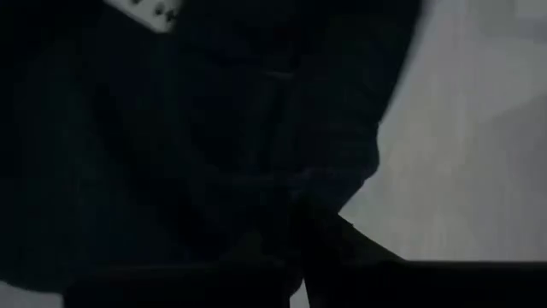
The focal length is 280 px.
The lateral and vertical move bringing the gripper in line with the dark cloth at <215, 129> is 4.0 centimeters to the left and 2.2 centimeters up.
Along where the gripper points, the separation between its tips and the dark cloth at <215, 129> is 3.4 centimeters.
